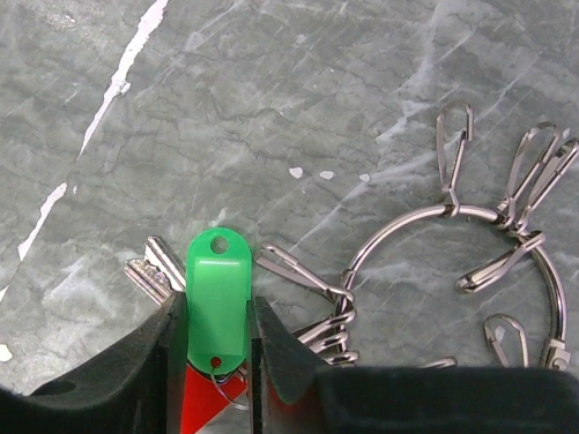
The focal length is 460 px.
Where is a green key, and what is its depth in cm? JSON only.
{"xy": [220, 256], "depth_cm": 15.1}
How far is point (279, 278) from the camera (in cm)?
15.9
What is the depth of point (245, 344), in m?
0.146
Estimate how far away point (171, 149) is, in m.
0.156
